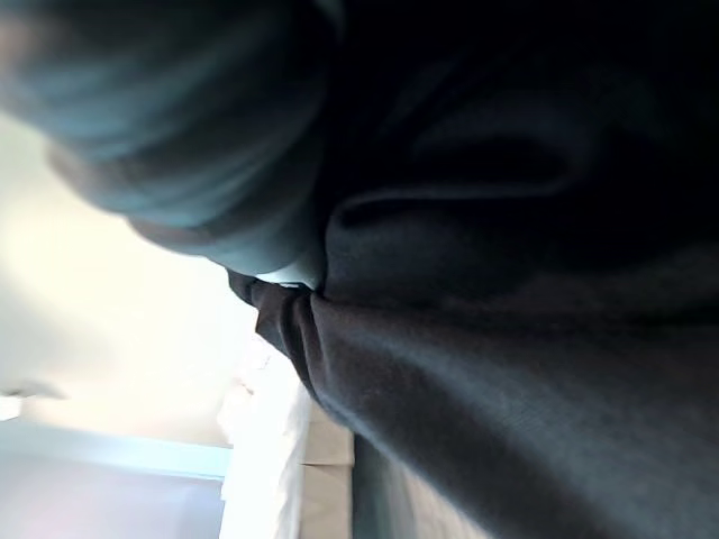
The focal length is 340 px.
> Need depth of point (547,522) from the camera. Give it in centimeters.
6.4 centimeters
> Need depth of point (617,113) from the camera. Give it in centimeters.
6.8 centimeters
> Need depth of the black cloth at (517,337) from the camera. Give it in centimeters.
7.3 centimeters
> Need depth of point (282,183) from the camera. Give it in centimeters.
7.9 centimeters
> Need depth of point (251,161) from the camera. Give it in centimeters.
7.1 centimeters
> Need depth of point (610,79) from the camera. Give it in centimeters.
6.7 centimeters
